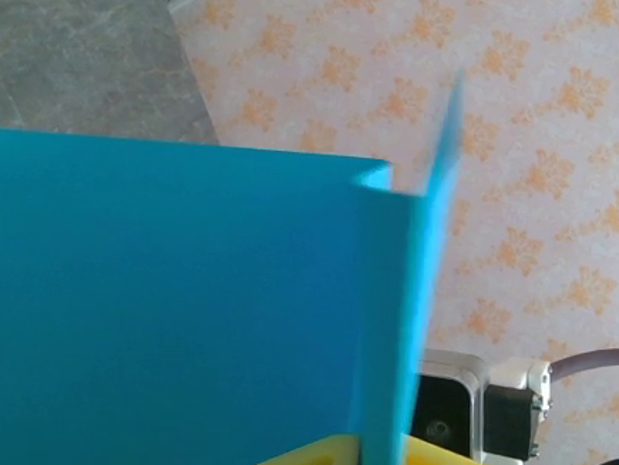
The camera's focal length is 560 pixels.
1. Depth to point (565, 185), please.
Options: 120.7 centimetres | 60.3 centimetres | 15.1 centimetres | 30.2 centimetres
60.3 centimetres
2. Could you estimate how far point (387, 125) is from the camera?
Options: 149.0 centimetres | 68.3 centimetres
68.3 centimetres
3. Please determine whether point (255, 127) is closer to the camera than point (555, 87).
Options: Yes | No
No
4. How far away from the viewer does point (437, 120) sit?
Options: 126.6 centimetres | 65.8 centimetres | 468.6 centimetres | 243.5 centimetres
65.8 centimetres
